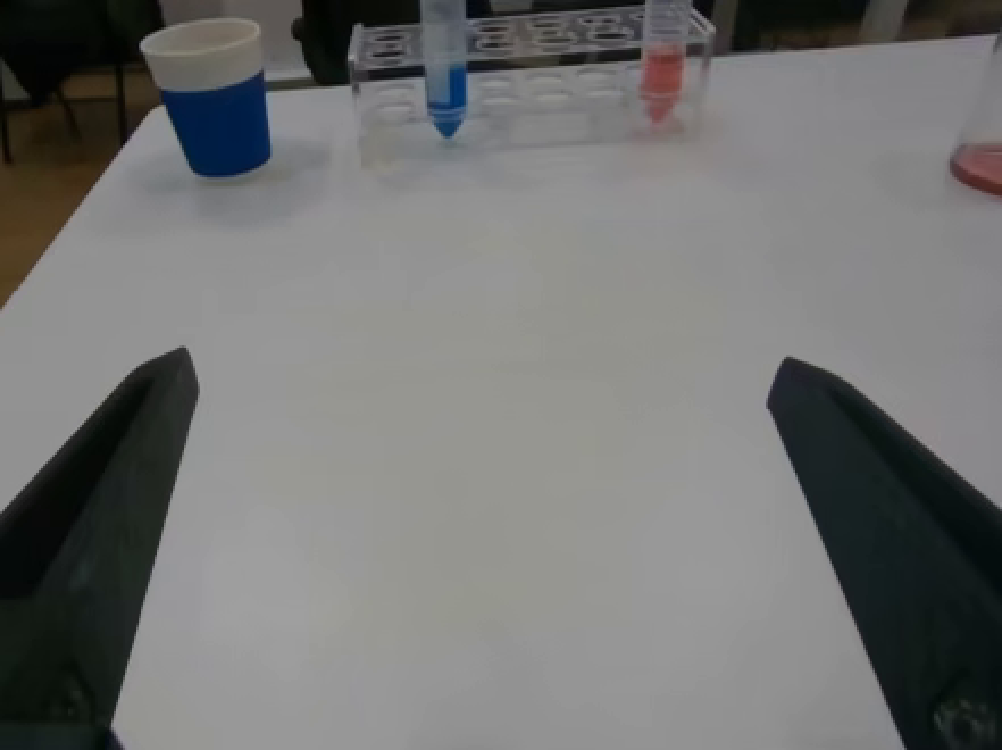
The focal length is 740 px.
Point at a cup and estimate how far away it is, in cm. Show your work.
Location: (201, 55)
Edges: (165, 106), (264, 91)
Size in pixels = √((264 - 165)² + (106 - 91)²) = 100 px
True size ≈ 6.4 cm
Distance from the camera = focal length · true size / size in pixels = 740 · 6.4 / 100 = 47.4 cm
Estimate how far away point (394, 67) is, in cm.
54.1
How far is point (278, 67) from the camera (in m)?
2.07
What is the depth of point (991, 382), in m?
0.32
